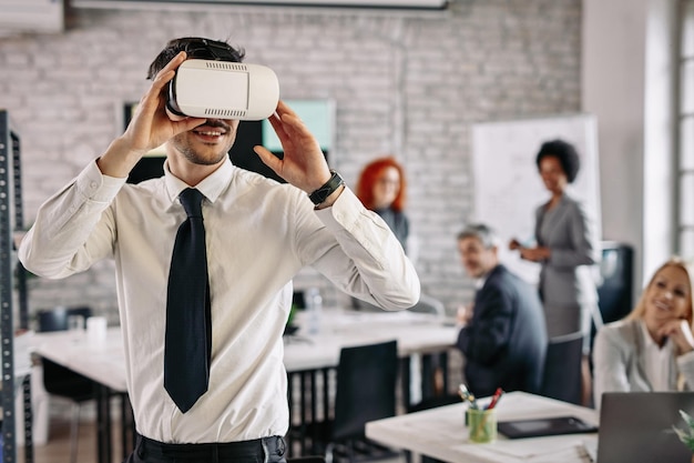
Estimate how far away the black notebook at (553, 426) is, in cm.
252.3
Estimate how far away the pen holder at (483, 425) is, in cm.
241.4
